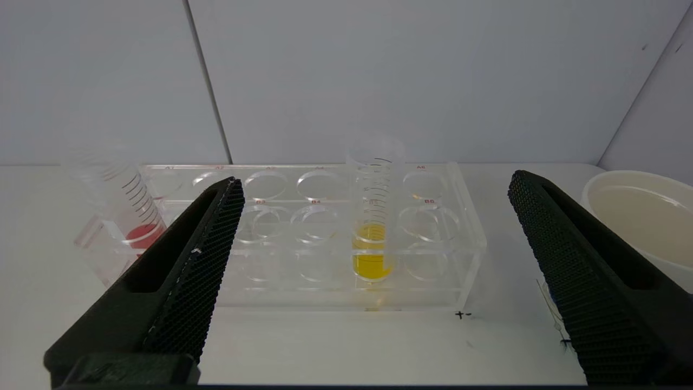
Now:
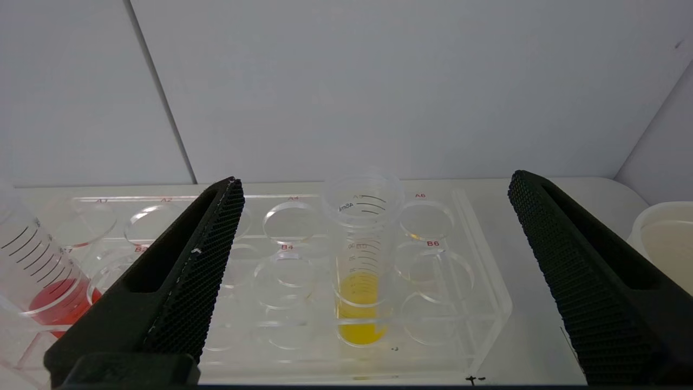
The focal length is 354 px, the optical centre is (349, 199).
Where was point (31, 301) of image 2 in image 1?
[130, 231]
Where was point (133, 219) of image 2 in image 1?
[194, 182]
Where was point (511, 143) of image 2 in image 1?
[504, 132]
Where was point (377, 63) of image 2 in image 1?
[388, 61]
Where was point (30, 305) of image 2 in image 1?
[128, 235]
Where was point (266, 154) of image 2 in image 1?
[292, 138]
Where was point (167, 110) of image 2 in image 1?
[212, 100]
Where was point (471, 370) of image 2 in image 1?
[459, 305]
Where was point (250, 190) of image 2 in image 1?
[278, 169]
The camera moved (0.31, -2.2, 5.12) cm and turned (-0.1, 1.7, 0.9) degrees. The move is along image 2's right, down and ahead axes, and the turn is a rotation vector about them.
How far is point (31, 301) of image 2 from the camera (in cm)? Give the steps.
In image 1: (130, 231)
Lens distortion: small
Without the rotation = (130, 231) rotated by (0.1, -1.7, -0.9) degrees = (116, 235)
Disparity in x = 116 - 31 = 85 px
Pixels from centre = 116 - 349 = -233 px
Depth = (focal length * move right - pixels from centre * move ahead) / disparity = (354 * 0.31 - (-233) * 5.12) / 85 = (109.74 - (-1192.96)) / 85 = 1302.7 / 85 = 15.3 cm
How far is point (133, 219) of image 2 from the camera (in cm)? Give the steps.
In image 1: (194, 182)
Lens distortion: small
Without the rotation = (194, 182) rotated by (0.1, -1.7, -0.9) degrees = (181, 184)
Disparity in x = 181 - 133 = 48 px
Pixels from centre = 181 - 349 = -168 px
Depth = (focal length * move right - pixels from centre * move ahead) / disparity = (354 * 0.31 - (-168) * 5.12) / 48 = (109.74 - (-860.16)) / 48 = 969.9 / 48 = 20.2 cm
